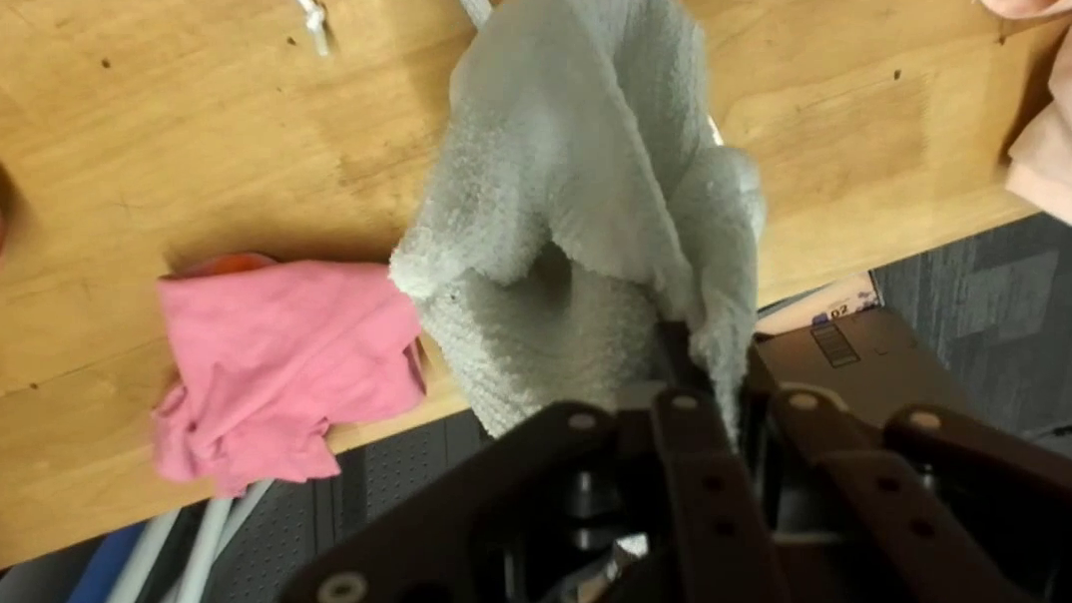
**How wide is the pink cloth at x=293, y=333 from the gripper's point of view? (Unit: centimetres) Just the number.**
14.4

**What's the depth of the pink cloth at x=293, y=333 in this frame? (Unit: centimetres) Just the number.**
42.8

